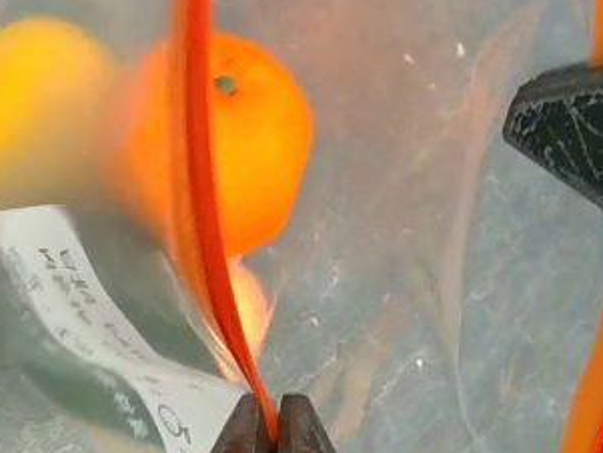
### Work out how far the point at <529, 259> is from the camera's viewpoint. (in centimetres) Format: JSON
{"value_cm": 53}

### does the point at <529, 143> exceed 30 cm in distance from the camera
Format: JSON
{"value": false}

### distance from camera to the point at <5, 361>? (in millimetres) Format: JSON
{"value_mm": 332}

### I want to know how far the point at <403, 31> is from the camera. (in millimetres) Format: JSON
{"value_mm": 496}

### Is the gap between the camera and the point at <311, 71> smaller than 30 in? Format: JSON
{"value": true}

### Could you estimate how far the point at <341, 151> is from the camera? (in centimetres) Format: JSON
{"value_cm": 45}

